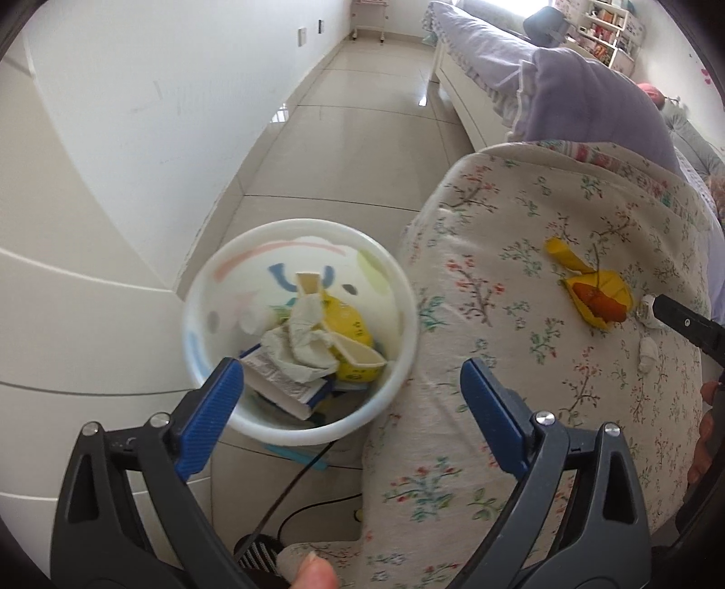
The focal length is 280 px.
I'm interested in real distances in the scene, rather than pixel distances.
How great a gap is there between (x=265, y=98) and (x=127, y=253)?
728 mm

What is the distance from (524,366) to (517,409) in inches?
5.52

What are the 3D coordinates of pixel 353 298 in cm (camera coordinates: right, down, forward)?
(0.2, 1.5, 31.6)

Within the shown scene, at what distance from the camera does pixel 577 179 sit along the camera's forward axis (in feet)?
0.701

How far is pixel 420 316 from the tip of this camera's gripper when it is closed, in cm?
9.3

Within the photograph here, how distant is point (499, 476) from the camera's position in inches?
5.50

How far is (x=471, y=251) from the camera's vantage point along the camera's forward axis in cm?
22.5

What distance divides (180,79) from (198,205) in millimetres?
272

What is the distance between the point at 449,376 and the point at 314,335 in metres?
0.120

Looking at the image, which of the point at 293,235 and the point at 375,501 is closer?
the point at 375,501

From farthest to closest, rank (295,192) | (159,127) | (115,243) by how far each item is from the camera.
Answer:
(295,192) > (159,127) > (115,243)

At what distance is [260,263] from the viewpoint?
0.269 metres

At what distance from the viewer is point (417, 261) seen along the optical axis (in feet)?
0.833

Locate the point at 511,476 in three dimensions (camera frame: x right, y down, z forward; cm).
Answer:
(11.4, 13.6, 13.9)

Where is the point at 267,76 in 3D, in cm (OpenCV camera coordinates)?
(-26.0, -64.5, 65.4)

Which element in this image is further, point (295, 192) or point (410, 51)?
point (410, 51)

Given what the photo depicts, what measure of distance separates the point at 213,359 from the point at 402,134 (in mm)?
965

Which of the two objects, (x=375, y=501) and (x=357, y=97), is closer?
(x=375, y=501)

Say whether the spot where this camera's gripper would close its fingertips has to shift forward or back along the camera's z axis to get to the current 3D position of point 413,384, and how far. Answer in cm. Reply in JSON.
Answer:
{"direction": "forward", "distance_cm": 4.6}

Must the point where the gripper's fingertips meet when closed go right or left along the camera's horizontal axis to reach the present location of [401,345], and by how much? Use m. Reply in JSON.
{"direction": "right", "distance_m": 0.036}

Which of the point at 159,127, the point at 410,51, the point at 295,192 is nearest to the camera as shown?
the point at 159,127

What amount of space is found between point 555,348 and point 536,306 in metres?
0.041

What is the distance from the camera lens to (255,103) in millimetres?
642

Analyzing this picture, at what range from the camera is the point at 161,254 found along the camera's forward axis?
411mm

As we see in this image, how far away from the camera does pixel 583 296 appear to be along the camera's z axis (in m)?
0.195

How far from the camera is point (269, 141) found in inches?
31.43

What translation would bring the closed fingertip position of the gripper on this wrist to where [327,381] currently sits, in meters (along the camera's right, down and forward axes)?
(-0.023, 0.060, 0.134)
